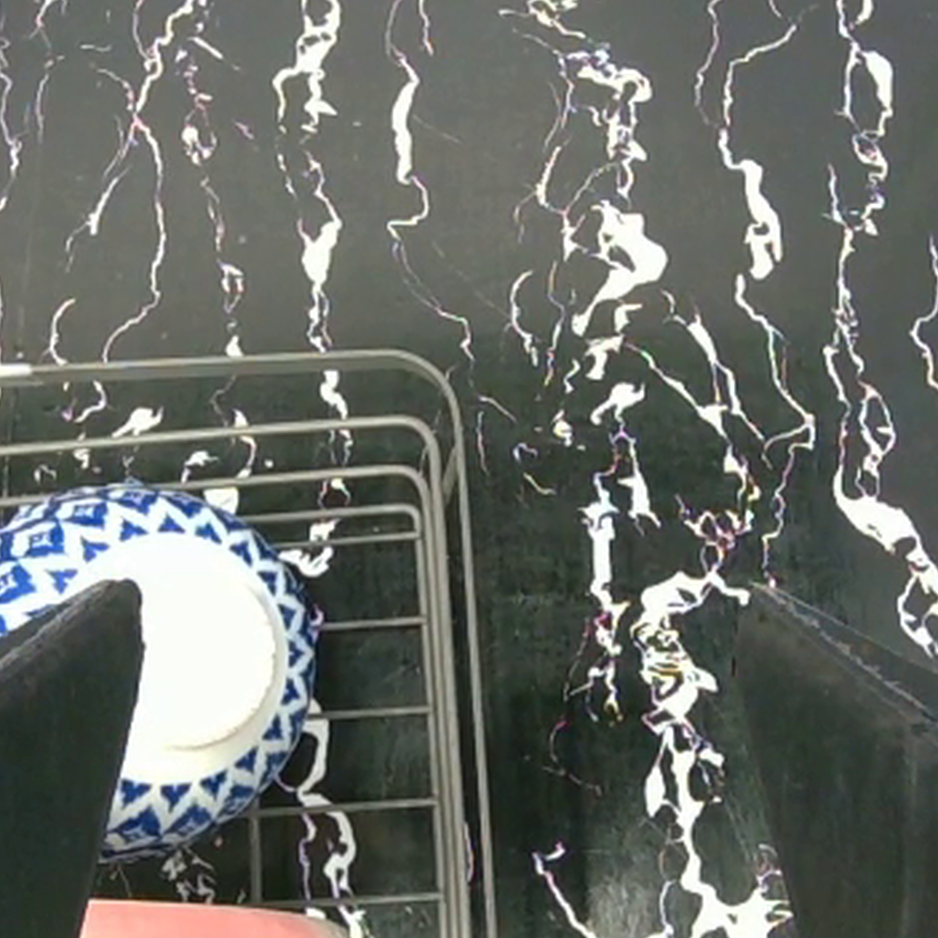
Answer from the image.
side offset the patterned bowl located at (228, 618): 5.6 cm to the left
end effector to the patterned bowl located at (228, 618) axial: 7.6 cm
